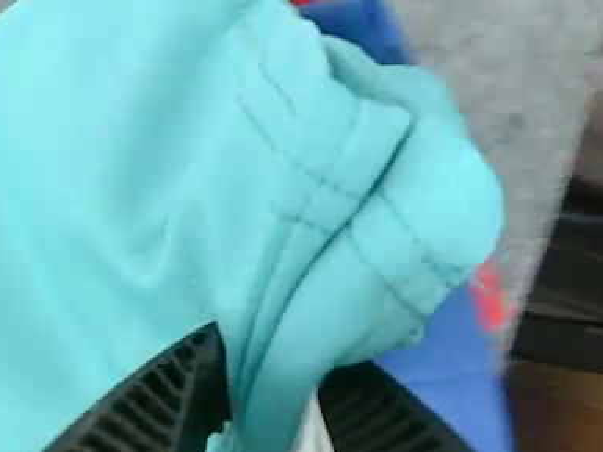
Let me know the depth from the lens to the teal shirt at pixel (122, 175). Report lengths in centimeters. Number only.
17.7

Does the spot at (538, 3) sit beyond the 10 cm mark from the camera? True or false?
true

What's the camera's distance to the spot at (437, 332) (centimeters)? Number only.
20.7

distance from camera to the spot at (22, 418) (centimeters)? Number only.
19.3

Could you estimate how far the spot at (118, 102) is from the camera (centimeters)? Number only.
17.7

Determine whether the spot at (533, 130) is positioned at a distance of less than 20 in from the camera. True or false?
true

